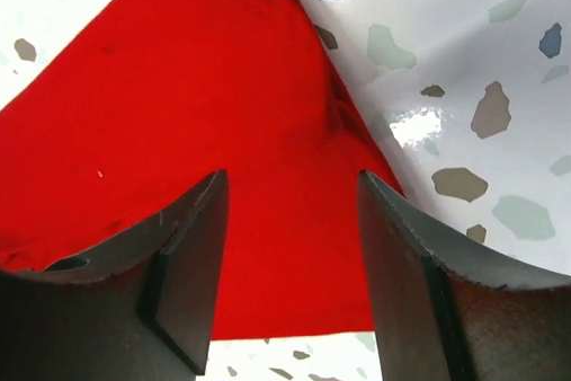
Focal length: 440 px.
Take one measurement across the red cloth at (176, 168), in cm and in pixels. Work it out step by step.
Real span ≈ 22.5 cm
Edge pixels: (63, 52), (336, 332)
Span in the image = √((336 − 63)² + (332 − 52)²) = 391 px
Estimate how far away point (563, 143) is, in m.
0.156
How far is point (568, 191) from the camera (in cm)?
16.2
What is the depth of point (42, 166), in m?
0.322
